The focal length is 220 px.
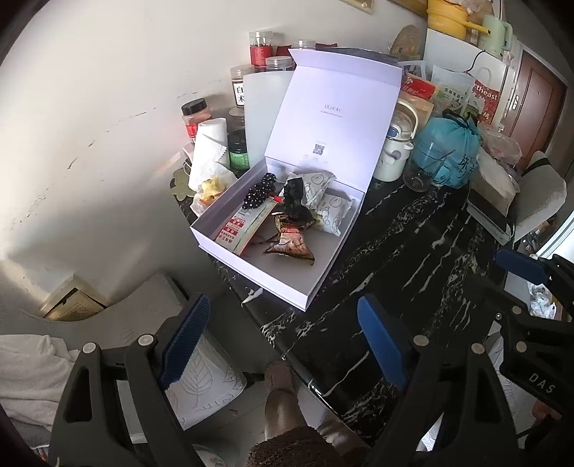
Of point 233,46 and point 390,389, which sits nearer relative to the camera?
point 390,389

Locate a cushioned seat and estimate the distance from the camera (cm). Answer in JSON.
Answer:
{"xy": [151, 313], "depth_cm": 59.2}

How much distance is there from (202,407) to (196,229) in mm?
496

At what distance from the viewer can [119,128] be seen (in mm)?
357

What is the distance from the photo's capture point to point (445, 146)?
0.395 metres

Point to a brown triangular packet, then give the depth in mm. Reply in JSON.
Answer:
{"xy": [291, 246], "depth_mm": 336}

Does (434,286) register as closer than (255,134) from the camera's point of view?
Yes

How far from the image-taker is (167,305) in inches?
24.16

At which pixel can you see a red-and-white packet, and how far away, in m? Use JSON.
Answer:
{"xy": [244, 226], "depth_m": 0.359}

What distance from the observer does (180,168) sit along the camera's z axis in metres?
0.541

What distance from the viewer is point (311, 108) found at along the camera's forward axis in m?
0.390

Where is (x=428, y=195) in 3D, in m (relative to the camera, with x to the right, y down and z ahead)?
(0.358, -0.089, 0.458)

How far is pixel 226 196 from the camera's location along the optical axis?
40.0 cm

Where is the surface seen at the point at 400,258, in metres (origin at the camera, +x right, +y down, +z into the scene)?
(0.215, 0.048, 0.364)

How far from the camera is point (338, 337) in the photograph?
0.962ft

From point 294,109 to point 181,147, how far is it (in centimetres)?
31.0

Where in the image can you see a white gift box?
(309,291)

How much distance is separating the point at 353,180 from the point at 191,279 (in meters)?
0.782

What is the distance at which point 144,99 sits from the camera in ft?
1.164

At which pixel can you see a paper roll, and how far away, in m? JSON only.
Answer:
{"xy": [210, 151], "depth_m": 0.434}

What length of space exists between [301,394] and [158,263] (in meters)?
0.832

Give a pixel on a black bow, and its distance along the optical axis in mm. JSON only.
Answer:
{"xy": [296, 201], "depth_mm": 357}

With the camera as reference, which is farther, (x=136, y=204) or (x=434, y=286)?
(x=136, y=204)
